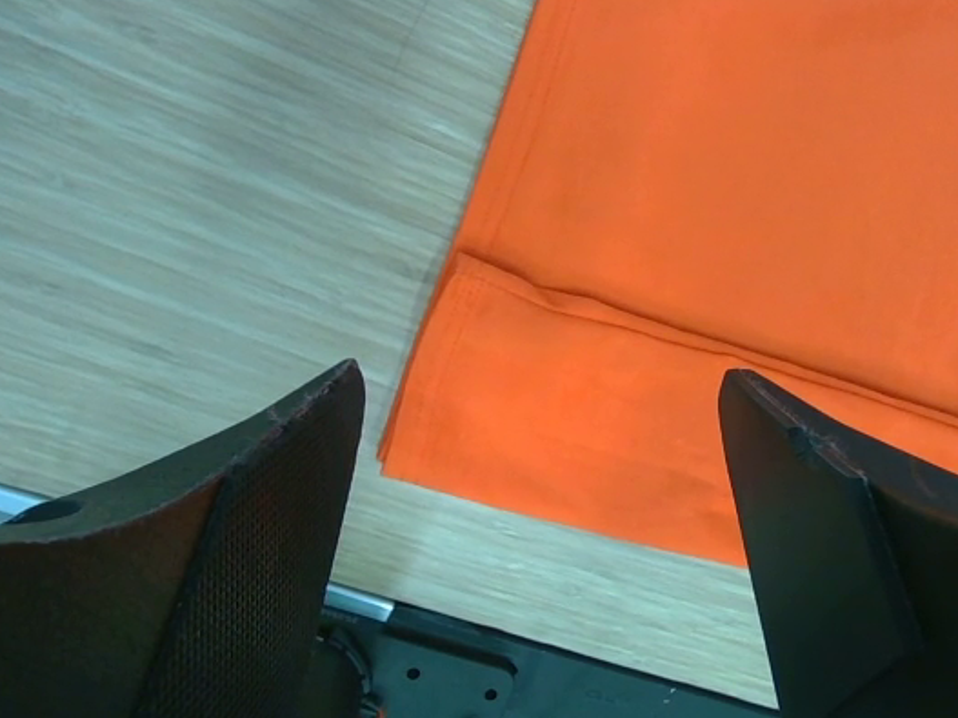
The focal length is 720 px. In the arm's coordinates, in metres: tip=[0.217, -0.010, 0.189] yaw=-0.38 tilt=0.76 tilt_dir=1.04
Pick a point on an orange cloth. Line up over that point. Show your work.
Orange cloth: pixel (818, 139)
Spot straight below the gripper: (495, 285)
Gap right in the picture ≈ 0.154 m
Gap up in the picture ≈ 0.066 m
Picture right, in the arm's axes = (cos(yaw), sin(yaw)) = (cos(-0.38), sin(-0.38)) = (0.929, -0.371)
Picture up, in the arm's axes = (-sin(yaw), cos(yaw)) = (0.371, 0.929)
Move = gap right × picture right + gap up × picture up = 0.154 × (0.929, -0.371) + 0.066 × (0.371, 0.929) = (0.168, 0.004) m
Goal = tip + move = (0.217, -0.010) + (0.168, 0.004) = (0.385, -0.006) m
Distance to move = √(0.168² + 0.004²) = 0.168 m
Lined up to begin with (within 0.02 m)? 0.168 ≥ 0.02, so no
